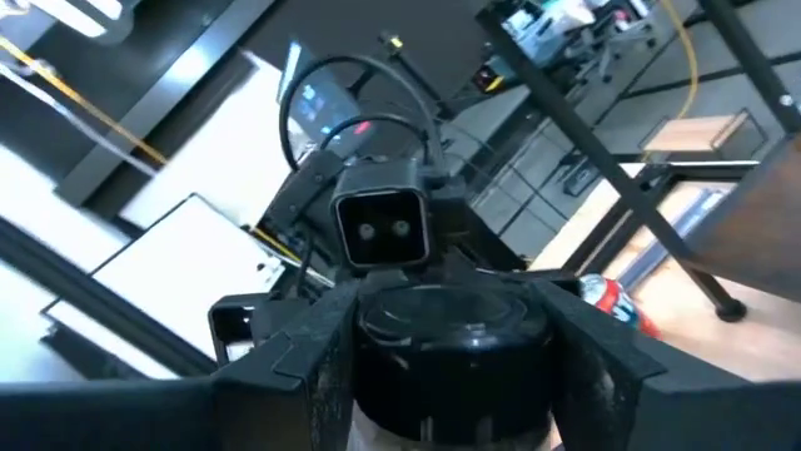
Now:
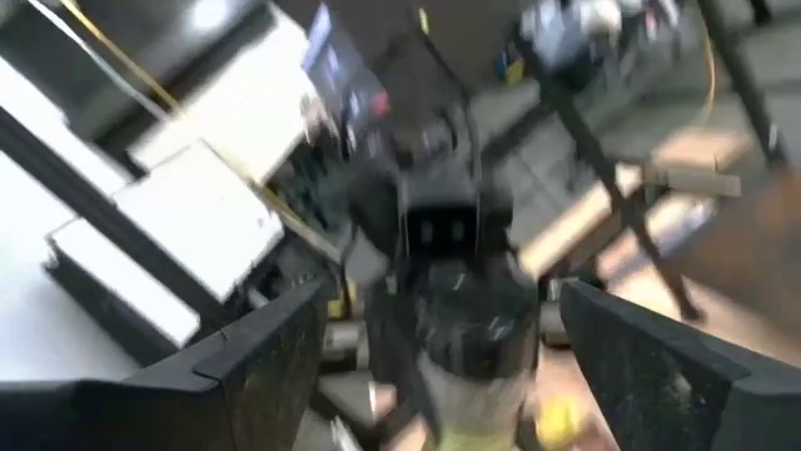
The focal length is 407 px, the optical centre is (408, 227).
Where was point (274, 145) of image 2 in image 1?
[266, 187]
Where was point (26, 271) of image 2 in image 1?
[26, 344]
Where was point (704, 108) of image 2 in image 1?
[688, 100]
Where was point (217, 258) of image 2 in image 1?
hidden
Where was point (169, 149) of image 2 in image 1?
[165, 207]
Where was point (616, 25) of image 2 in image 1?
[587, 21]
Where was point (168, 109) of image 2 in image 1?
[159, 166]
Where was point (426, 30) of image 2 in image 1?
[396, 47]
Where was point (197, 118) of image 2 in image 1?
[187, 171]
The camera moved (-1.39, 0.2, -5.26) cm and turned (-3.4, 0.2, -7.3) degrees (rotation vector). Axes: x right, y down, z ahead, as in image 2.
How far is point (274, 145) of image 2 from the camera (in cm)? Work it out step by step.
Same point in image 1: (266, 187)
Lens distortion: small
Corrected for the turn = (266, 187) rotated by (3.4, -0.2, 7.3) degrees = (271, 144)
Shift in x = 271 - 274 = -3 px, too small to triangulate
Depth by eye ≈ 361.9 cm
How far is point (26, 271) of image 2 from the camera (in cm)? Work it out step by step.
Same point in image 1: (26, 344)
Lens distortion: small
Corrected for the turn = (26, 344) rotated by (3.4, -0.2, 7.3) degrees = (18, 270)
Shift in x = 18 - 26 = -8 px, too small to triangulate
Depth by eye ≈ 284.1 cm
